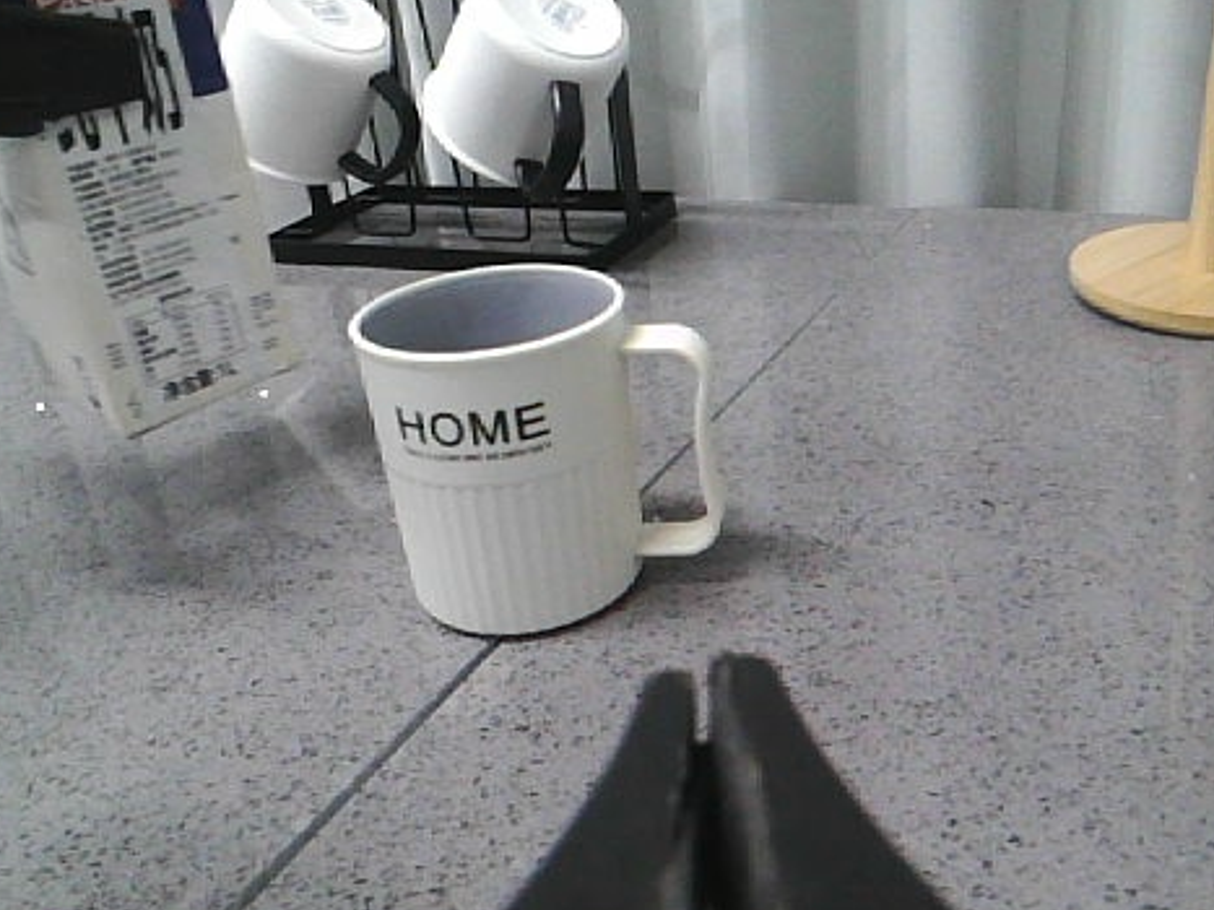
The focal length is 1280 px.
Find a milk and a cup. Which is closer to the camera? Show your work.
Milk: at (110, 263), depth ≈ 42.3 cm
Cup: at (510, 456), depth ≈ 36.8 cm
Compare the depths: 36.8 < 42.3
Closer to the camera: cup
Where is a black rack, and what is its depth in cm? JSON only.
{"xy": [461, 224], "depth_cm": 79.4}
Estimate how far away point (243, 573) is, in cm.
44.5
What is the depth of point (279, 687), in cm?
38.4
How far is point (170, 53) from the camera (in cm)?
41.3
